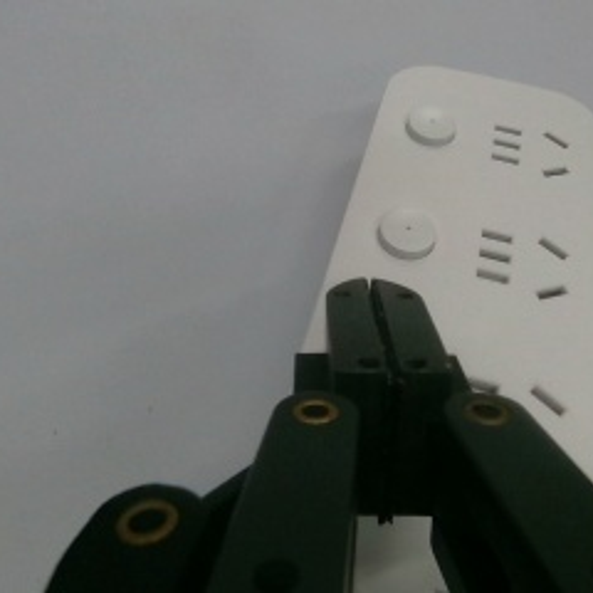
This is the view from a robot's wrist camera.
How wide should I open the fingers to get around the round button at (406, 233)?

1.3 cm

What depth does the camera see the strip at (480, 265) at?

12.9 cm

